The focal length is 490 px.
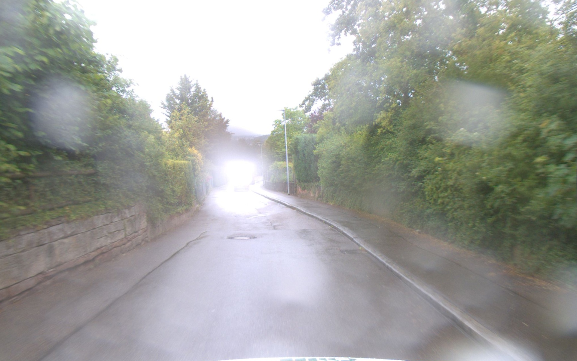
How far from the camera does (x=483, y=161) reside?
7.48 m

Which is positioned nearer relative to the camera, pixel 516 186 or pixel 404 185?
pixel 516 186

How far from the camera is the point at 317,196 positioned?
2661 cm

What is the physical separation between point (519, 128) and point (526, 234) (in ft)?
5.17

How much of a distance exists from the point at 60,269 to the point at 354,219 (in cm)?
1033

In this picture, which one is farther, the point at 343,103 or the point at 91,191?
the point at 343,103

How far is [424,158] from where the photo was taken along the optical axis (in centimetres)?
1068

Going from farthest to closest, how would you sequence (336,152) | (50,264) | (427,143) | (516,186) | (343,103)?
(336,152)
(343,103)
(427,143)
(50,264)
(516,186)

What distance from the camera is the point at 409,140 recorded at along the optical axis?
36.4 feet

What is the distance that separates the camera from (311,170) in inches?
1071

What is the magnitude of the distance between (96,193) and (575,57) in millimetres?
7849

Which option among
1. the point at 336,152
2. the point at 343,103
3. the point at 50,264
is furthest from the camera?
the point at 336,152

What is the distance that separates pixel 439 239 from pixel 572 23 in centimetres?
626

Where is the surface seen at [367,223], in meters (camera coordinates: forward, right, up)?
(13.99, 2.13, -1.27)

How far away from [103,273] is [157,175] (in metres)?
4.71

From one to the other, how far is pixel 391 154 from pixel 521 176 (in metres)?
6.37

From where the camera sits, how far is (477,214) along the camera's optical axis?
773cm

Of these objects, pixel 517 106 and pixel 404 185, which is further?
pixel 404 185

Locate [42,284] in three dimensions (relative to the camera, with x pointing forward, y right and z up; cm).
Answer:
(647, -334, -136)

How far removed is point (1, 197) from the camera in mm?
5880

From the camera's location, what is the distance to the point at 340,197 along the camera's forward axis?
69.9 ft

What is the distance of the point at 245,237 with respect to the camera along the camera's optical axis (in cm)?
1280

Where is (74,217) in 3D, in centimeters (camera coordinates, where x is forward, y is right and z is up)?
(748, -338, -58)
